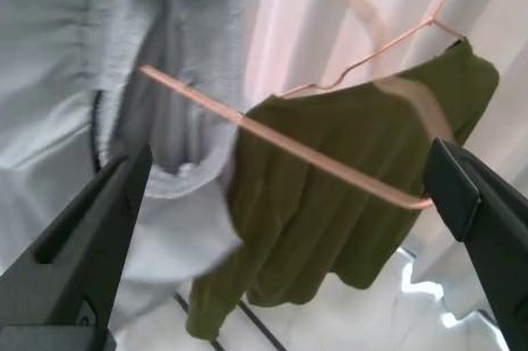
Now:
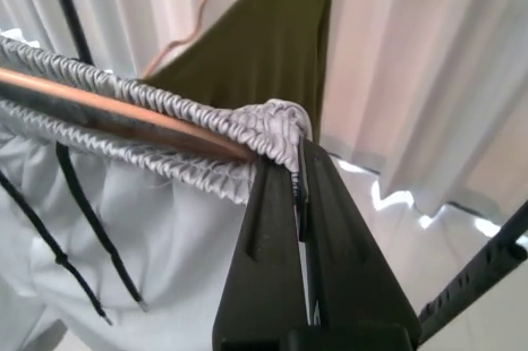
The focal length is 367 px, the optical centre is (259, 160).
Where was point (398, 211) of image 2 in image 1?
[424, 300]
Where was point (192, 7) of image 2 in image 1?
[291, 51]
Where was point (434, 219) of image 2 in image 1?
[460, 321]
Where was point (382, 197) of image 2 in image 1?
[412, 281]
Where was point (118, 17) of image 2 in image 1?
hidden
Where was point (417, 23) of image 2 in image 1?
[501, 131]
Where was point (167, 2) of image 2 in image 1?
[268, 40]
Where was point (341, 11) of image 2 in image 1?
hidden
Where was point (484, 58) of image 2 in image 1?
out of view
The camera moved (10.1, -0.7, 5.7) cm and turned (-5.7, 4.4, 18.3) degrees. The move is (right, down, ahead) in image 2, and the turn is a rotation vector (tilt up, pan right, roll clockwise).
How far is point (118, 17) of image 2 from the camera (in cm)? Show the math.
Match in image 1: hidden, so can't triangulate
Estimated depth ≈ 152.7 cm
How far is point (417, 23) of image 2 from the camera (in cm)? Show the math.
Match in image 1: (501, 131)
Lens distortion: too large to triangulate
Estimated depth ≈ 99.0 cm
